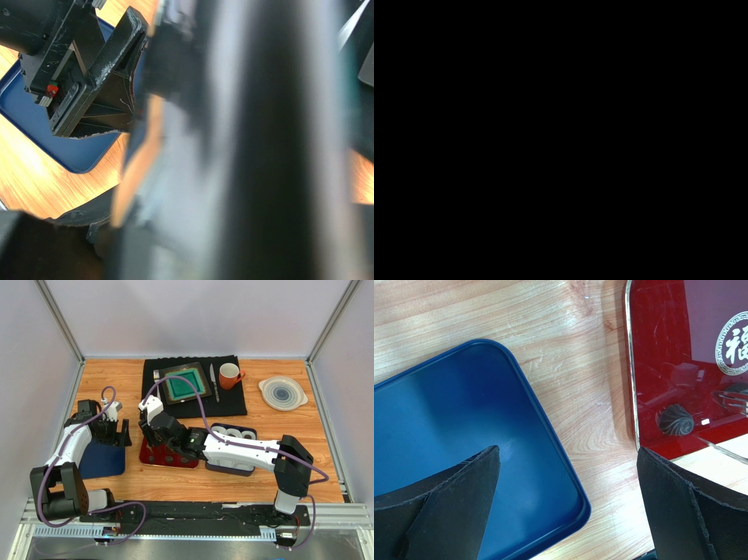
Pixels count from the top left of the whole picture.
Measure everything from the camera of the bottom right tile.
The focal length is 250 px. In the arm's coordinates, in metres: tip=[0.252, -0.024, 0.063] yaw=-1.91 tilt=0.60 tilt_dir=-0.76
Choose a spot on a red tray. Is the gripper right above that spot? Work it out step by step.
Red tray: at (679, 338)
Where the gripper would land: (549, 424)
Offset right in the picture ≈ 0.111 m
Offset up in the picture ≈ 0.066 m
Picture right, in the arm's axes = (cos(yaw), sin(yaw)) = (cos(-1.91), sin(-1.91)) = (-0.333, -0.943)
Picture up, in the arm's axes = (-sin(yaw), cos(yaw)) = (0.943, -0.333)
Move = offset right × picture right + offset up × picture up = 0.111 × (-0.333, -0.943) + 0.066 × (0.943, -0.333) = (0.025, -0.127) m
New position = tip + move = (0.252, -0.024) + (0.025, -0.127) = (0.277, -0.151) m
Length of the move = √(0.025² + (-0.127)²) = 0.129 m
Lined up (within 0.02 m)? 0.129 ≥ 0.02, so no
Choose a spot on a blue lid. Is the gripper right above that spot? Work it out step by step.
Blue lid: at (434, 455)
Where the gripper would land: (549, 424)
Offset right in the picture ≈ -0.086 m
Offset up in the picture ≈ -0.018 m
Picture right, in the arm's axes = (cos(yaw), sin(yaw)) = (cos(-1.91), sin(-1.91)) = (-0.333, -0.943)
Picture up, in the arm's axes = (-sin(yaw), cos(yaw)) = (0.943, -0.333)
Move = offset right × picture right + offset up × picture up = -0.086 × (-0.333, -0.943) + (-0.018) × (0.943, -0.333) = (0.012, 0.087) m
New position = tip + move = (0.252, -0.024) + (0.012, 0.087) = (0.264, 0.063) m
Length of the move = √(0.012² + 0.087²) = 0.088 m
Lined up (within 0.02 m)? 0.088 ≥ 0.02, so no
